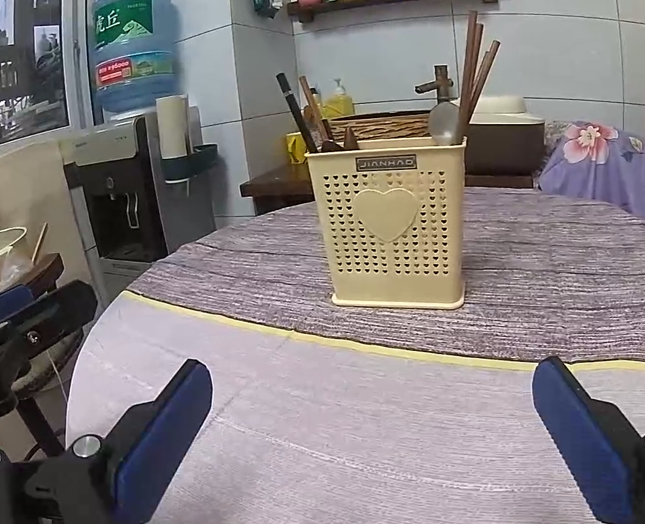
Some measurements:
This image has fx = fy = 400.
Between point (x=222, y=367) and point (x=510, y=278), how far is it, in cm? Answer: Approximately 30.6 centimeters
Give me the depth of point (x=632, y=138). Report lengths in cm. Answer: Approximately 70.2 centimeters
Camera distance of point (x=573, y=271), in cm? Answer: Approximately 38.0 centimeters
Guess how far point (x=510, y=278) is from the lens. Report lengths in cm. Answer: Approximately 39.9 centimeters
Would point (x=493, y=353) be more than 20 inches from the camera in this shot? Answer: Nope
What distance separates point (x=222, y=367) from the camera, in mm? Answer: Approximately 334 millimeters
